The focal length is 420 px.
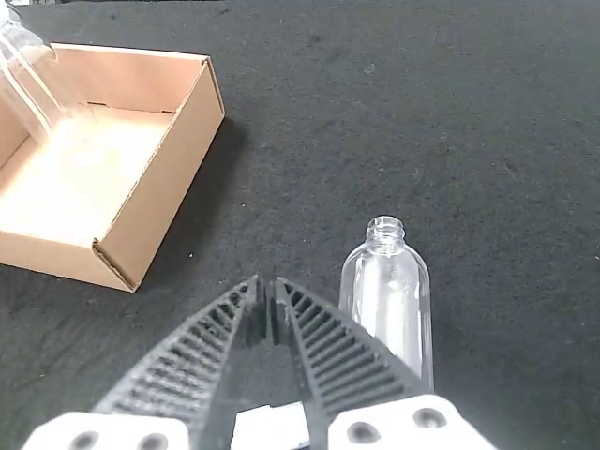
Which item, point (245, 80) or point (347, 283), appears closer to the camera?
point (347, 283)

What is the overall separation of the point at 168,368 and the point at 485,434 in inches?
6.12

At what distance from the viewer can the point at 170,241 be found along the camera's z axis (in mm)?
265

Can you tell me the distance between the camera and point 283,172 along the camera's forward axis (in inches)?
11.19

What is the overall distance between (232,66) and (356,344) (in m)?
0.304

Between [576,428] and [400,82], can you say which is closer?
[576,428]

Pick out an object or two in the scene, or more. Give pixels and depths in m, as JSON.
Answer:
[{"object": "upright bottle", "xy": [386, 294], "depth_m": 0.187}]

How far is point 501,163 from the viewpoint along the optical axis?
0.265 m

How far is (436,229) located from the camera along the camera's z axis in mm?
245

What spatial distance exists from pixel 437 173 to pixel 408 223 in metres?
0.042

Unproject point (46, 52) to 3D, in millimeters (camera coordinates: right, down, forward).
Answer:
(-156, -106, 267)

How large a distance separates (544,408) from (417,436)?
0.151 metres

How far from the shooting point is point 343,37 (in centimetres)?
35.4

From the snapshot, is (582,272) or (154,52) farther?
(154,52)

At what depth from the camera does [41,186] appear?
0.295 metres

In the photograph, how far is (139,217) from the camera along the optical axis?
0.238 metres

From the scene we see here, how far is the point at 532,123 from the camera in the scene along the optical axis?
11.00 inches

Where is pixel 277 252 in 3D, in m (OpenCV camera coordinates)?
(-0.011, 0.019, 0.252)
